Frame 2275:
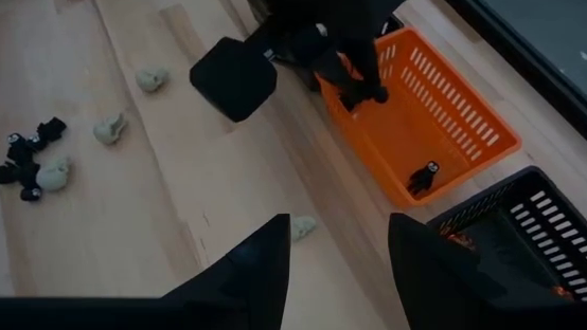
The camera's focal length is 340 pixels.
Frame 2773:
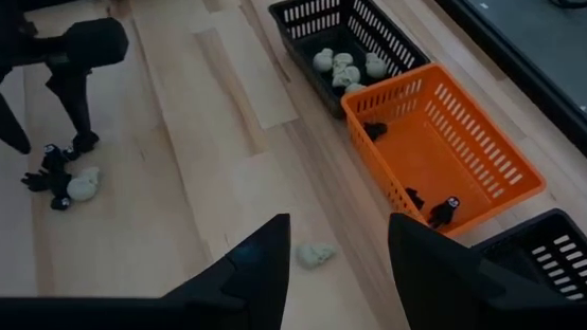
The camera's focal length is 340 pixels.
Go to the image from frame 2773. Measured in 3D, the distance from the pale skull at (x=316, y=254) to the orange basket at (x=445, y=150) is 17.4 cm.
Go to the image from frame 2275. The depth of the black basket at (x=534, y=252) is 28.4 cm.
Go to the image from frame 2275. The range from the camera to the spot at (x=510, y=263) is 28.3 cm.
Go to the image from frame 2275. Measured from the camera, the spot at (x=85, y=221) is 30.9 cm away.
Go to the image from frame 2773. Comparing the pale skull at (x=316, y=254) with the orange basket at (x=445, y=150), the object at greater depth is the orange basket.
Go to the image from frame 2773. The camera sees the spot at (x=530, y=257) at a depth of 29.0 cm.
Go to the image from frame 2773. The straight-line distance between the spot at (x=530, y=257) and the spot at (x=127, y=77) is 45.8 cm.
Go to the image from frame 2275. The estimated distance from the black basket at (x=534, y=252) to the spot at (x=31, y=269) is 42.5 cm.
